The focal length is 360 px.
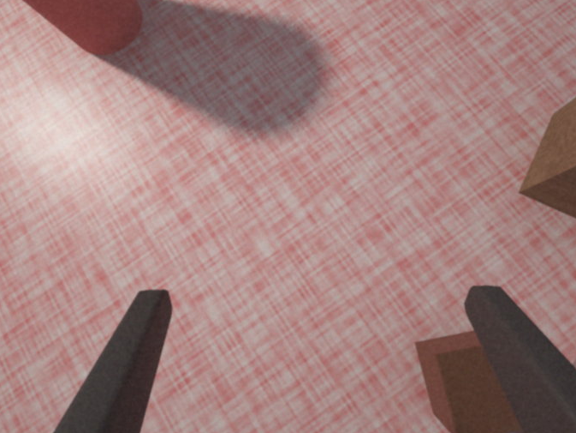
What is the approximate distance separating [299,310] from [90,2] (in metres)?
0.202

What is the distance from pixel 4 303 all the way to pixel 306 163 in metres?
0.194

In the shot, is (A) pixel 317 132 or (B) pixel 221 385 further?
(A) pixel 317 132

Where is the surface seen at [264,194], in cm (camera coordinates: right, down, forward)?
(-1.3, -1.3, 20.9)

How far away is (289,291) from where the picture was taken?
7.76 inches

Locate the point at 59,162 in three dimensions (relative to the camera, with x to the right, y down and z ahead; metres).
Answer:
(-0.142, -0.034, 0.224)

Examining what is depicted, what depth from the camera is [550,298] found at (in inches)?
7.29

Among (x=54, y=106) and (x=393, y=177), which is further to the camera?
(x=54, y=106)

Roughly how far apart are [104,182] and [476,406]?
0.225 meters

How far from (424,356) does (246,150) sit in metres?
0.146

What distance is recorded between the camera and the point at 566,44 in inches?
8.28

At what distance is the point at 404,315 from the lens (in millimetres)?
190

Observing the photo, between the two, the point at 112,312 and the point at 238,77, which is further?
the point at 238,77

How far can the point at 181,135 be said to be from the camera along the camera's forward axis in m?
0.220

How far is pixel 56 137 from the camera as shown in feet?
0.745

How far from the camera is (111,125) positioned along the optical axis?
22.6cm

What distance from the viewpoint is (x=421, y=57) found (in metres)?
0.217

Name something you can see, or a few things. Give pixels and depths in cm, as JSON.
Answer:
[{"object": "cube", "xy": [464, 387], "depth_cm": 15.0}]
